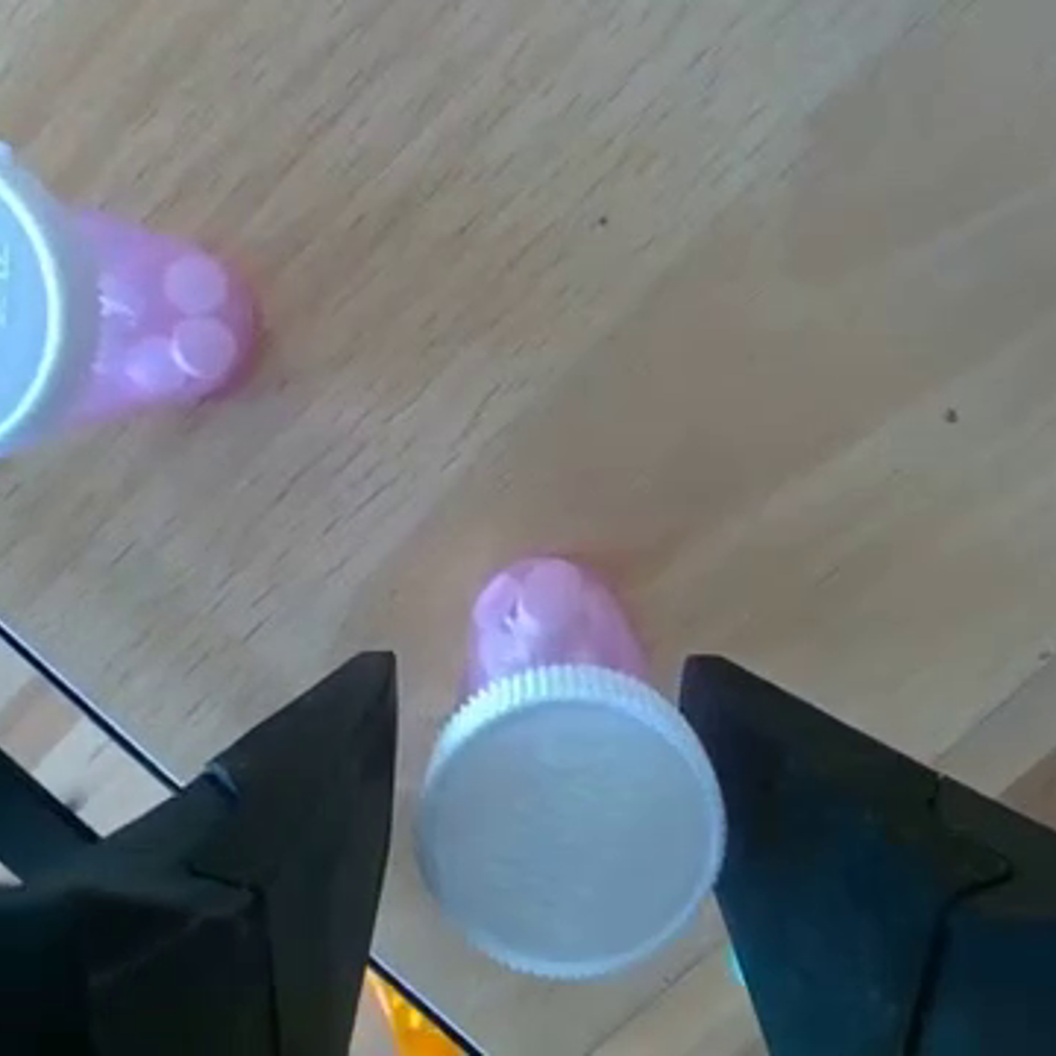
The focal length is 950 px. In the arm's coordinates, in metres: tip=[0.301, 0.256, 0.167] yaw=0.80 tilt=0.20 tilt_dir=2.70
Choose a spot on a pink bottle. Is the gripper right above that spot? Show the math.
Pink bottle: pixel (558, 793)
Spot straight below the gripper: (556, 702)
Error right in the image ≈ -0.001 m
Error up in the image ≈ 0.003 m
Image right, in the arm's axes = (cos(yaw), sin(yaw)) = (cos(0.80), sin(0.80)) = (0.697, 0.717)
Image up, in the arm's axes = (-sin(yaw), cos(yaw)) = (-0.717, 0.697)
Move = error right × image right + error up × image up = -0.001 × (0.697, 0.717) + 0.003 × (-0.717, 0.697) = (-0.003, 0.001) m
Goal = tip + move = (0.301, 0.256) + (-0.003, 0.001) = (0.298, 0.257) m
Distance to move = √((-0.003)² + 0.001²) = 0.003 m
Lined up (within 0.02 m)? 0.003 < 0.02, so yes
